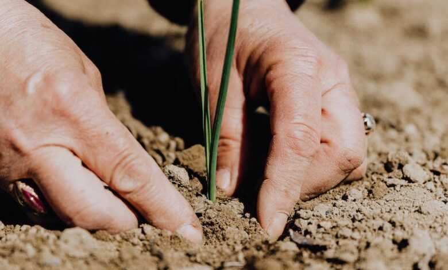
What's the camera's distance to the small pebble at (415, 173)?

The small pebble at (415, 173) sits about 30.8 cm away.

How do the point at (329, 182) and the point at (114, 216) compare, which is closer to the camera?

The point at (114, 216) is nearer.

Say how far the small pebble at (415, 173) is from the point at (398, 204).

Looks like 2.9 cm.

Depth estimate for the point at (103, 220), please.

It's roughly 25.6 cm from the lens.

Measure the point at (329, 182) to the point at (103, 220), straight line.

Approximately 9.9 cm.

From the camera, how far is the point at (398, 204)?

I'd estimate 28.4 cm.

